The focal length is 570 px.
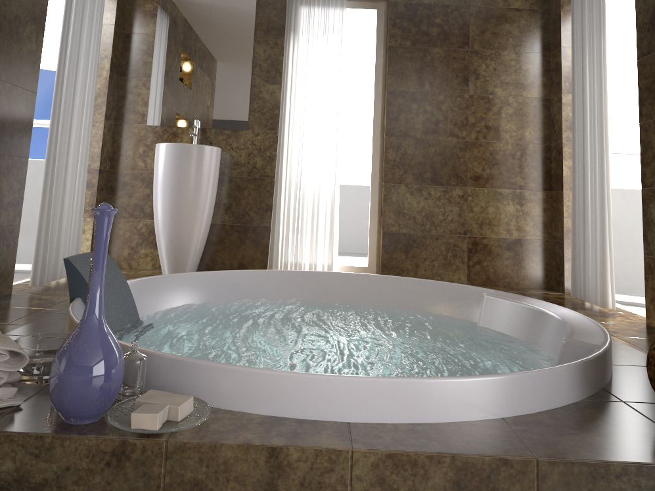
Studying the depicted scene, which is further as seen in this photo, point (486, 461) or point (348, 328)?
point (348, 328)

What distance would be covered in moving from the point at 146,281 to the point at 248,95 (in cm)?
218

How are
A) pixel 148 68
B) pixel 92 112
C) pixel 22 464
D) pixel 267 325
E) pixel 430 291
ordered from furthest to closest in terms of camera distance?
pixel 148 68, pixel 92 112, pixel 430 291, pixel 267 325, pixel 22 464

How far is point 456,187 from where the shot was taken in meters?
4.30

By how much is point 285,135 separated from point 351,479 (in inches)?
132

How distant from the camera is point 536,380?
137 cm

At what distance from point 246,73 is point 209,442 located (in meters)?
3.51

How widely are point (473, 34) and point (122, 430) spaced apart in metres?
3.93

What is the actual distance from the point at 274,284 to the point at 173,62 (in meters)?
2.24

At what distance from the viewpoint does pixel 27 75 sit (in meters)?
2.90

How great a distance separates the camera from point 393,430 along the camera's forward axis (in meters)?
1.22

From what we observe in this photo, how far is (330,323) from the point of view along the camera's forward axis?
7.74ft

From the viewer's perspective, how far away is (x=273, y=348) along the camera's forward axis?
1944mm

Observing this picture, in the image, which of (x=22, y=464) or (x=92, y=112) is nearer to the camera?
(x=22, y=464)

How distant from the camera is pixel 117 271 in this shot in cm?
224

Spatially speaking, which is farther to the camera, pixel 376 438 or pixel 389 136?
pixel 389 136

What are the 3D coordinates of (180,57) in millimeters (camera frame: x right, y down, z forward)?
(-1140, -1426, 4181)

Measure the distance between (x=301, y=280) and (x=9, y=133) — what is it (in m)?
1.66

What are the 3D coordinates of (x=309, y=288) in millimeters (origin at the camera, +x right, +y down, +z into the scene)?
(-88, 201, 2922)

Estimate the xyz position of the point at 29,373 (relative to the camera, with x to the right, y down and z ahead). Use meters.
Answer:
(-0.67, 0.28, 1.37)

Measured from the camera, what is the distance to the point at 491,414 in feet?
4.31

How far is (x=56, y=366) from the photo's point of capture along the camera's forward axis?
1142mm

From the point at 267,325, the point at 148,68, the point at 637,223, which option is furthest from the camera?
the point at 148,68
